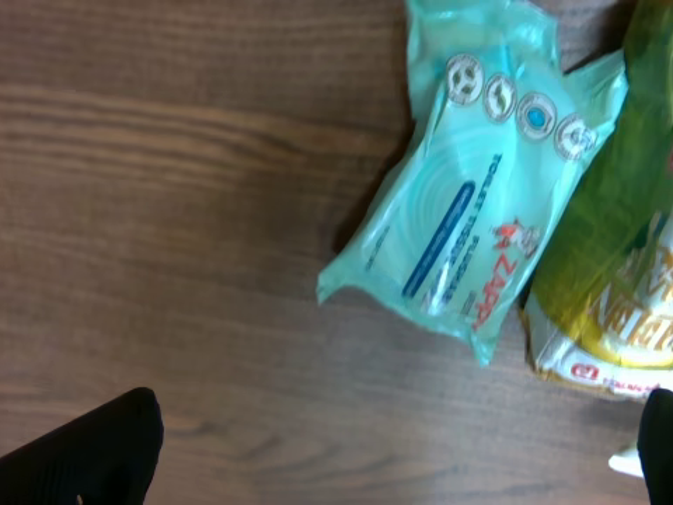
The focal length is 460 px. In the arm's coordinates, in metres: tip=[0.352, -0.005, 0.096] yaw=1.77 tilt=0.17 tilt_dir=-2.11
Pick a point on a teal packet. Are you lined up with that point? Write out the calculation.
Teal packet: at (440, 253)
Spot straight below the gripper: (415, 279)
Gap right in the picture ≈ 0.008 m
Gap up in the picture ≈ 0.012 m
Picture right, in the arm's axes = (cos(yaw), sin(yaw)) = (cos(1.77), sin(1.77)) = (-0.198, 0.980)
Picture up, in the arm's axes = (-sin(yaw), cos(yaw)) = (-0.980, -0.198)
Move = gap right * picture right + gap up * picture up = 0.008 * (-0.198, 0.980) + 0.012 * (-0.980, -0.198) = (-0.013, 0.005) m
New position = tip + move = (0.352, -0.005) + (-0.013, 0.005) = (0.339, 0.000) m
Distance to move = sqrt((-0.013)^2 + 0.005^2) = 0.014 m
Lined up (within 0.02 m)? 0.014 < 0.02, so yes
